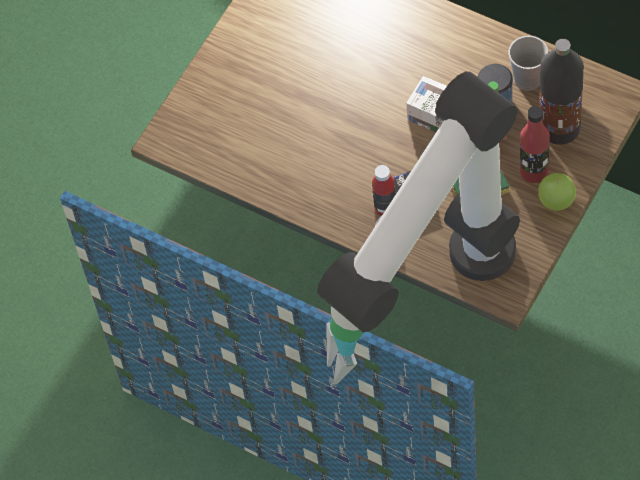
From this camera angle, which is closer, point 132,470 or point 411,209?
point 411,209

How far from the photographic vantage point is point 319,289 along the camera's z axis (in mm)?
4434

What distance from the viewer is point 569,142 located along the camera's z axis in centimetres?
499.3

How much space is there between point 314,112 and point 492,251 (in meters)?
0.57

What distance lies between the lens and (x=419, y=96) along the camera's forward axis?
5.00 m

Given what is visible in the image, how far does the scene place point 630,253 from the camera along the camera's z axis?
5739mm

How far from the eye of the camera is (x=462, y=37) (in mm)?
5142

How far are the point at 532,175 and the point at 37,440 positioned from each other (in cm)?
143.7

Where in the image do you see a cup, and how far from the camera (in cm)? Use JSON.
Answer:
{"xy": [527, 61], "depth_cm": 507.0}

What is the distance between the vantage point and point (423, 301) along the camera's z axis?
5715mm

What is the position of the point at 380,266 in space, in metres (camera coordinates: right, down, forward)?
(0.112, 0.049, 4.394)

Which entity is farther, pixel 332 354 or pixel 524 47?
pixel 524 47

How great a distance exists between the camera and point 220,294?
4.84 m

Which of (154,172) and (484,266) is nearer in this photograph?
(484,266)

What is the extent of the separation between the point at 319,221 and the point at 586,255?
1.03 meters

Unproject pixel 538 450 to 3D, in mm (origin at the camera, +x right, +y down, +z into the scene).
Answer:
(507, 489, 5505)

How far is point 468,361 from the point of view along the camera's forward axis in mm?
5628

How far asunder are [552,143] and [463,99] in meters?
0.69
